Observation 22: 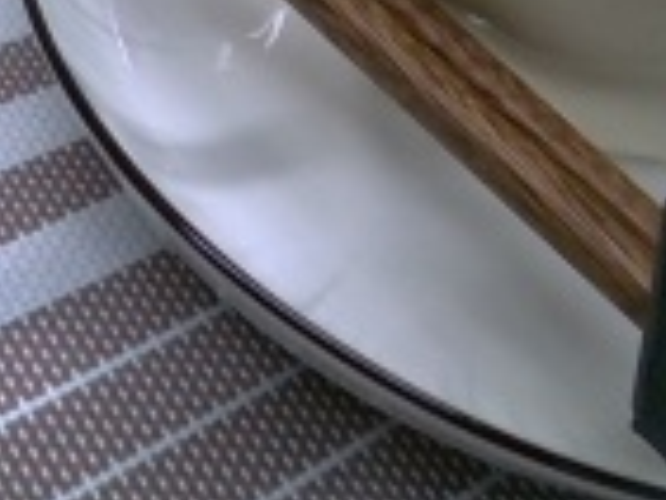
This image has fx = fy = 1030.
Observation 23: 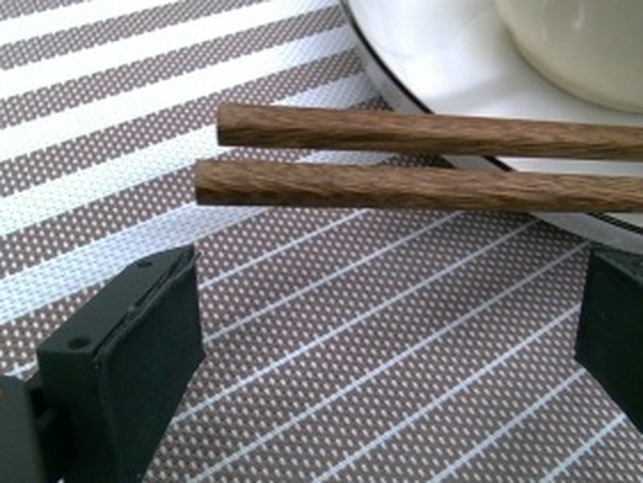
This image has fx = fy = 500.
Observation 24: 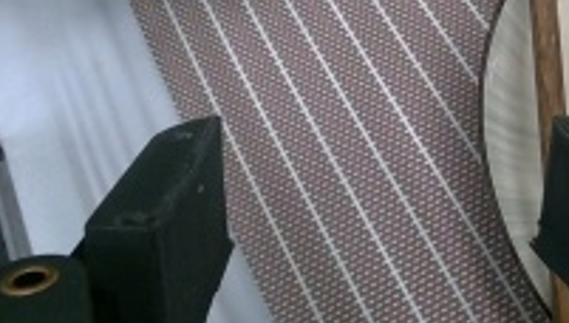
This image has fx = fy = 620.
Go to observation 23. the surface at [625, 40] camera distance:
11.7 centimeters
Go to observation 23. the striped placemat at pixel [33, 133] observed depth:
14.0 centimeters
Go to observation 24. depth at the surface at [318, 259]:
18.5 centimeters
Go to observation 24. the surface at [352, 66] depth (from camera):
19.9 centimeters
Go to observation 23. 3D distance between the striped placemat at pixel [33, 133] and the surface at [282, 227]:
7.4 centimeters
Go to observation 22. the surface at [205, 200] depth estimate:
13.3 centimeters
